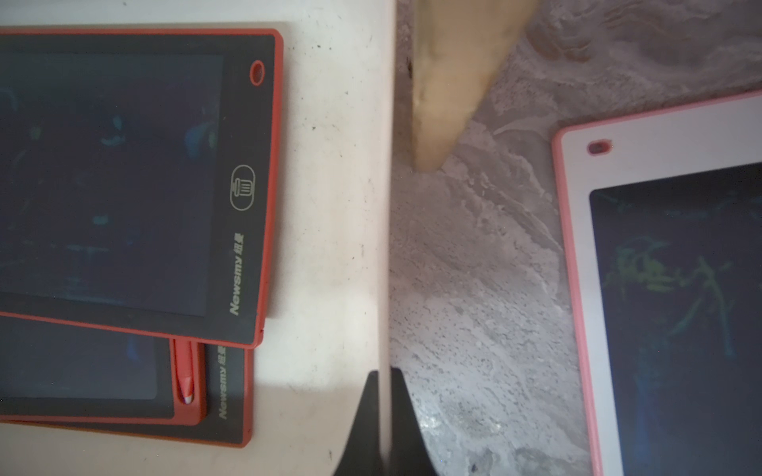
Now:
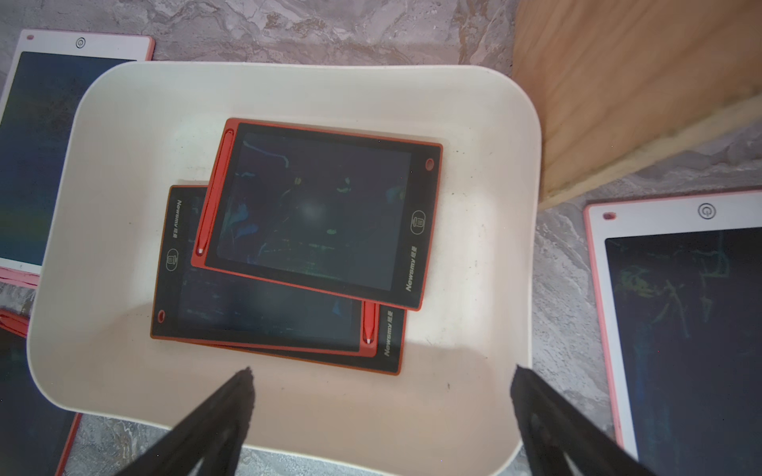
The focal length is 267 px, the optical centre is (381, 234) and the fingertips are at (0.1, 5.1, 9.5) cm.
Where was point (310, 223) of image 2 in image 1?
[66, 208]
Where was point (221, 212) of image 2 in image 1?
out of view
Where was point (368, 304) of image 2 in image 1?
[177, 340]
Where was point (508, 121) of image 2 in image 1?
out of view
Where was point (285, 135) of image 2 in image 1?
[4, 47]
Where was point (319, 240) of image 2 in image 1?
[82, 237]
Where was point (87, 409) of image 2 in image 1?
out of view
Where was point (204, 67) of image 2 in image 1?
out of view
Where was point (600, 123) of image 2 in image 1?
out of view
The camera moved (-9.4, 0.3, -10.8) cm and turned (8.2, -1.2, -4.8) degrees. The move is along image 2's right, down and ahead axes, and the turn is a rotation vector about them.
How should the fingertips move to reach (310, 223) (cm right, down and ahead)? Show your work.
Same point in image 1: (66, 208)
Lens distortion: small
Corrected for the turn = (66, 208) rotated by (-8.2, 1.2, 4.8) degrees = (84, 221)
Disparity in x = 84 − 310 = -226 px
Pixels from centre = 84 − 381 = -297 px
Depth = (focal length × move right − pixels from centre × move ahead) ÷ disparity = (267 × (-9.4) − (-297) × (-10.8)) ÷ (-226) = (-2509.8 − 3207.6) ÷ (-226) = -5717.4 ÷ (-226) = 25.3 cm
Right of the camera = (x − centre x) × depth ÷ focal length = (310 − 381) × 25.3 ÷ 267 = -6.7 cm
Down from the camera = (y − centre y) × depth ÷ focal length = (223 − 234) × 25.3 ÷ 267 = -1.0 cm
From the fingertips = (right, down, depth) − fingertips = (-6.7, -1.0, 25.3) − (0.1, 5.1, 9.5) = (-6.8, -6.1, 15.8) cm
Between the fingers? no
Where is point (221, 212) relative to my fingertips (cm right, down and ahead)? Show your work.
Same point in image 1: out of view, so can't triangulate
Depth by eye ≈ 26.2 cm
Right of the camera ≈ -15.7 cm
Down from the camera ≈ -2.0 cm
From the fingertips = (right, down, depth) − fingertips = (-15.7, -2.0, 26.2) − (0.1, 5.1, 9.5) = (-15.8, -7.1, 16.7) cm
Between the fingers? no
